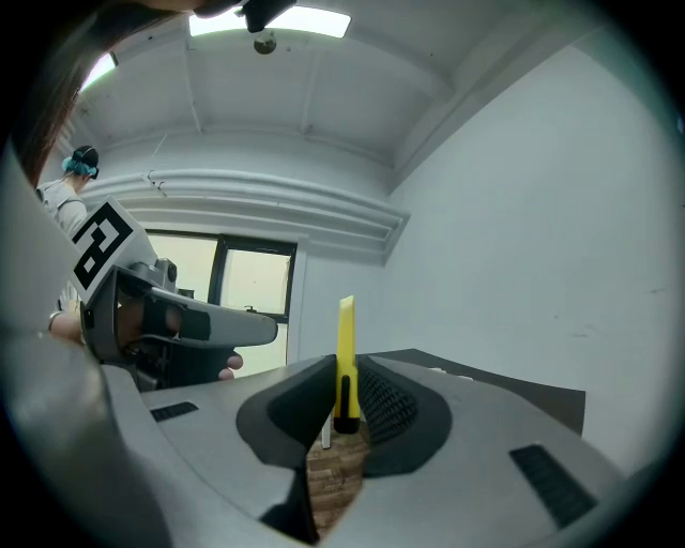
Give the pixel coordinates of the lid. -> Not in the image.
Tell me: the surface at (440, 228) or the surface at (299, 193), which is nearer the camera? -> surface at (440, 228)
